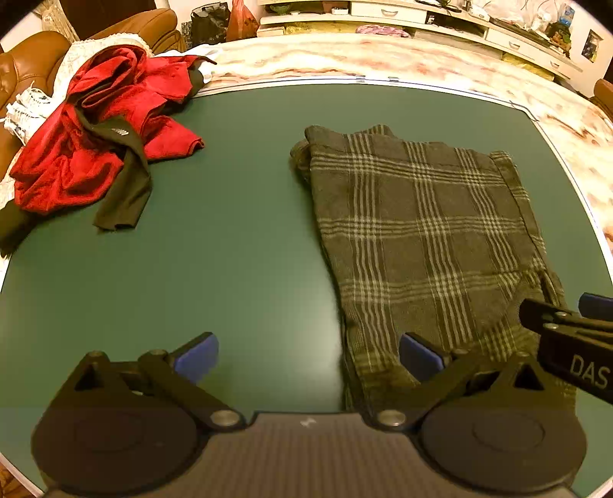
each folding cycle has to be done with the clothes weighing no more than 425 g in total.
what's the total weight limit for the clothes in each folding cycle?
425 g
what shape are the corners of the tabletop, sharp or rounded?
rounded
I want to know how far pixel (146,149) is from pixel (518,278). Measure in inches. Digits only.
15.9
What's the camera's distance to the grey plaid garment seen at (421,230), in inches? Digits only.
8.5
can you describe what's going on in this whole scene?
a black two-fingered gripper is over a dark green tabletop with a marbled border. a plaid piece of clothing is laid out on the right, and a crumpled red one with dark parts is bunched up at the upper left. behind the table there are brown leather-look seats and a pale unit with things on it.
If you stretched a string from the grey plaid garment seen at (421,230) straight to the green mat seen at (230,230), how long would it be, in inches? Digits only.
6.3
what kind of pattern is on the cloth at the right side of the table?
it has a plaid pattern of pale crossing lines on a dark olive-brown background.
